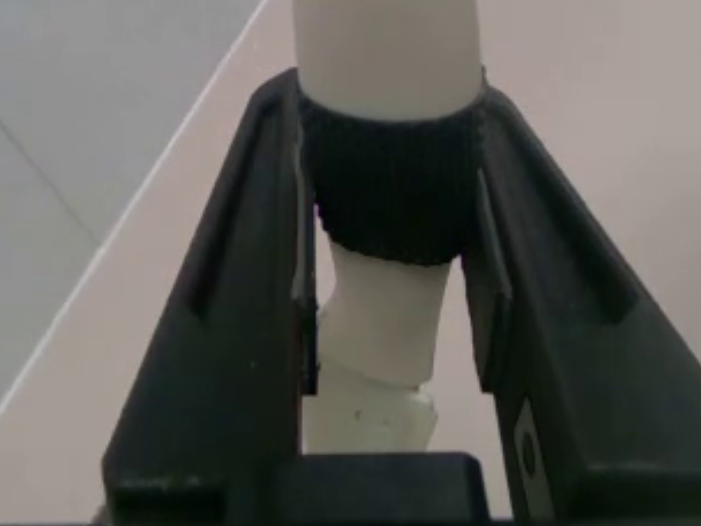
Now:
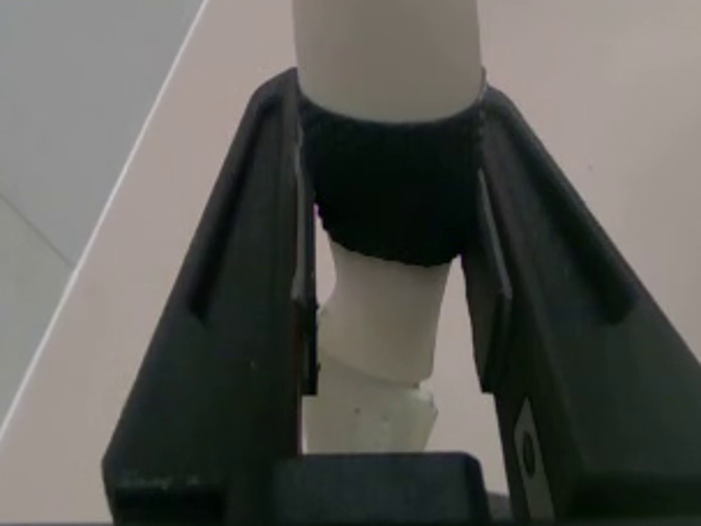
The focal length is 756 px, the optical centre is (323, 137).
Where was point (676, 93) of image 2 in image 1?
[669, 166]
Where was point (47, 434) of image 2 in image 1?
[54, 390]
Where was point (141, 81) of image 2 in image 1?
[187, 80]
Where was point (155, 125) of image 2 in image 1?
[195, 122]
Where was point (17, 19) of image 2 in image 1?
[77, 18]
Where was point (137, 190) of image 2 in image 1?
[168, 180]
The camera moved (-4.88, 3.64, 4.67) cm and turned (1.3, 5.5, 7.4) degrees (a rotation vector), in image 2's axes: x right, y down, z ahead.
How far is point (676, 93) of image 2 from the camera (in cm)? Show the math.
Same point in image 1: (669, 166)
Lens distortion: small
Corrected for the turn = (669, 166) rotated by (-1.3, -5.5, -7.4) degrees = (587, 143)
Disparity in x = 587 - 676 = -89 px
Pixels from centre = 587 - 323 = 264 px
Depth = (focal length × move right - pixels from centre × move ahead) / disparity = (756 × (-4.88) - 264 × 4.67) / (-89) = (-3689.28 - 1232.88) / (-89) = -4922.16 / (-89) = 55.3 cm
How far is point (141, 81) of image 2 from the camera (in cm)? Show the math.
Same point in image 1: (187, 80)
Lens distortion: small
Corrected for the turn = (187, 80) rotated by (-1.3, -5.5, -7.4) degrees = (106, 119)
Disparity in y = 119 - 81 = 38 px
Pixels from centre = 119 - 137 = -18 px
Depth = (focal length × move down - pixels from centre × move ahead) / disparity = (756 × 3.64 - (-18) × 4.67) / 38 = (2751.84 - (-84.06)) / 38 = 2835.9 / 38 = 74.6 cm
